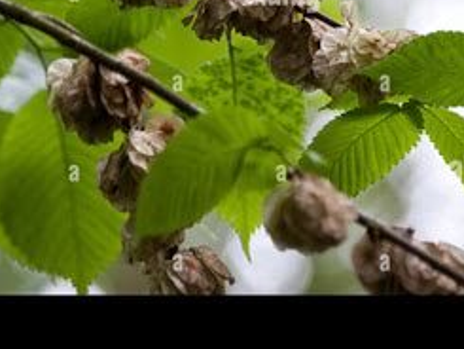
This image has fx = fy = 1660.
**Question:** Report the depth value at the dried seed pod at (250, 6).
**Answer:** Around 49.4 cm.

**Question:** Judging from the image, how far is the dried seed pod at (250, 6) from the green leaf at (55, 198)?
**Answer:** Just about 9.5 cm.

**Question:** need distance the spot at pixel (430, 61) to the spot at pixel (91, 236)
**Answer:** Approximately 12.4 cm.

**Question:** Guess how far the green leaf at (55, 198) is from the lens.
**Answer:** Looks like 53.2 cm.

